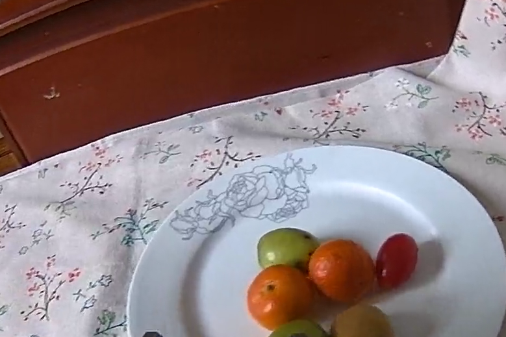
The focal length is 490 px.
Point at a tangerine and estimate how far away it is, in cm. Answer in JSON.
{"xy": [280, 297], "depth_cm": 22.5}
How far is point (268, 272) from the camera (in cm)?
23.6
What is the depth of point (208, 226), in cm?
30.3
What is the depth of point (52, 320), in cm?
29.7
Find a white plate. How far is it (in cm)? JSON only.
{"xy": [197, 267], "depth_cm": 28.6}
